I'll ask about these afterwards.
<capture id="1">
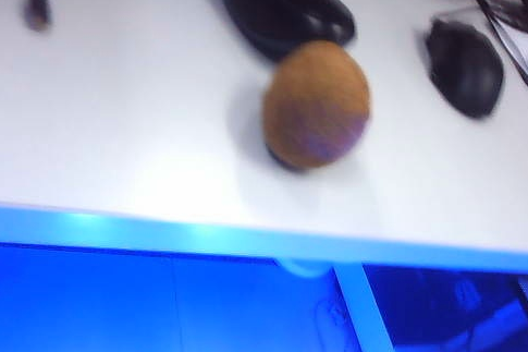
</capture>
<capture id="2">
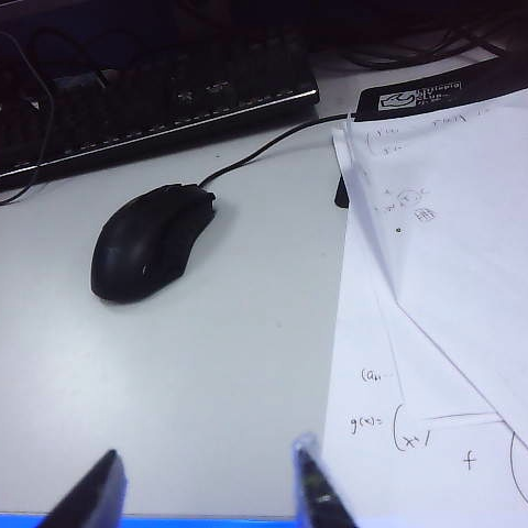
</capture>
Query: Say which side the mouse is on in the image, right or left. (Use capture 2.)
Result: left
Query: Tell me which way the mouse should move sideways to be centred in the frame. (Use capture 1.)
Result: left
